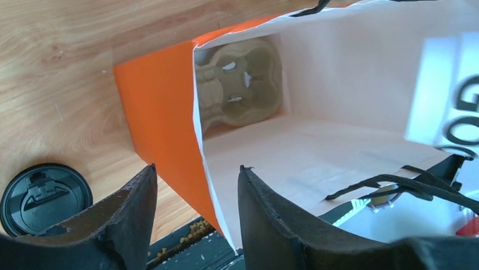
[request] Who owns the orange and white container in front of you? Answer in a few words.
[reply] Can't tell from the photo.
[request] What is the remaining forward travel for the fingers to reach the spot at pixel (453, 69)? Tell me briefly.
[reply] Close to 0.101 m.
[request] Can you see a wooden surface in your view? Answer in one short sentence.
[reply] Yes, there is a wooden surface in view.
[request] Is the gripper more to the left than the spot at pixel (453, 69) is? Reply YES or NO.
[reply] YES.
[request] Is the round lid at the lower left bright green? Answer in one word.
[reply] No
